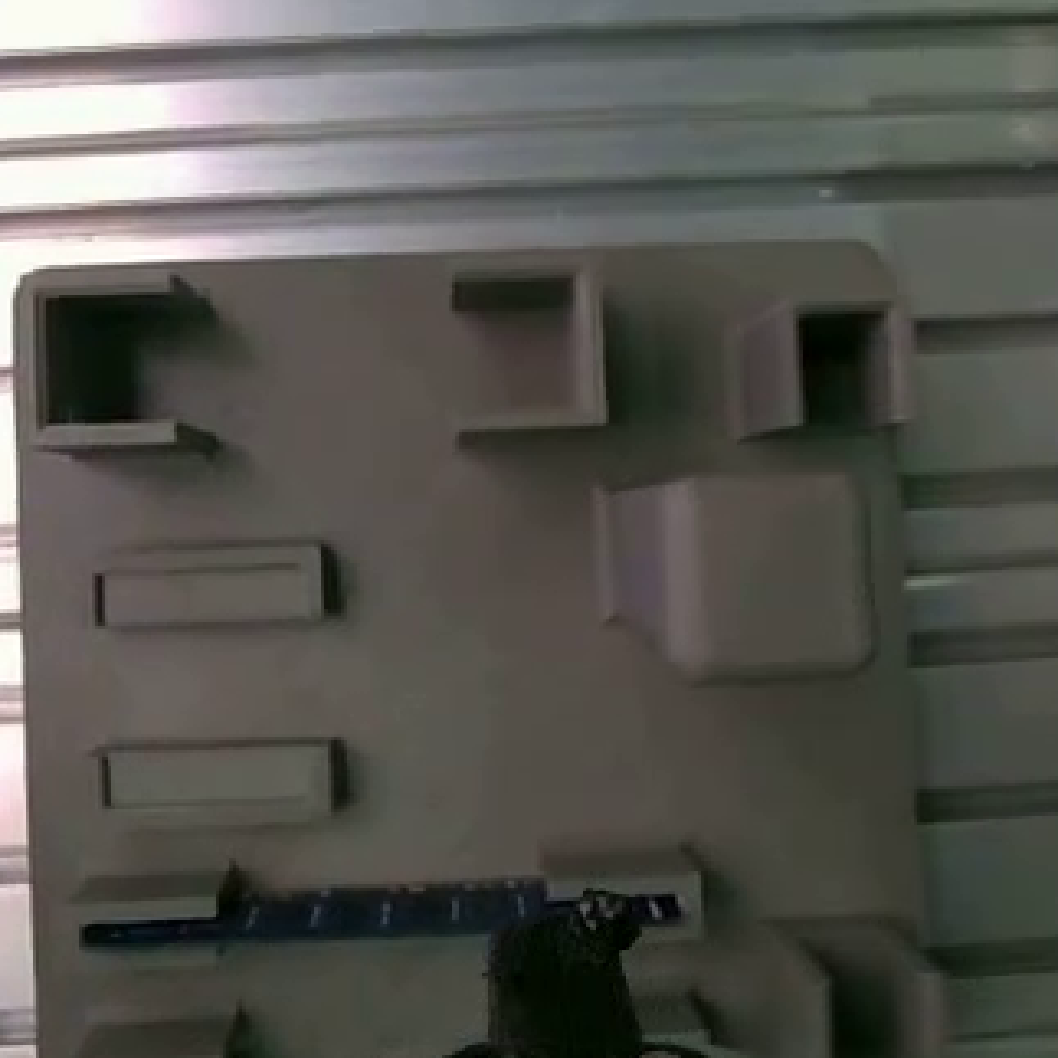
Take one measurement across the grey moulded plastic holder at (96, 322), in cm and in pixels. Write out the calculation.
Real size ≈ 4.0 cm
Edges: (117, 270), (117, 453)
Apparent size = 453 - 270 = 183 px
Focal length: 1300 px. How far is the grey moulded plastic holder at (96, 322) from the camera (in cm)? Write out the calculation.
Depth = focal length × real size / apparent size = 1300 × 4.0 / 183 = 28.4 cm
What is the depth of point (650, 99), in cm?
33.0
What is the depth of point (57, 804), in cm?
31.4
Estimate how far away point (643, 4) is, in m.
0.331
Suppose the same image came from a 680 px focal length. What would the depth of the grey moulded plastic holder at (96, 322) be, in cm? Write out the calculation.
Depth = focal length × real size / apparent size = 680 × 4.0 / 183 = 14.9 cm
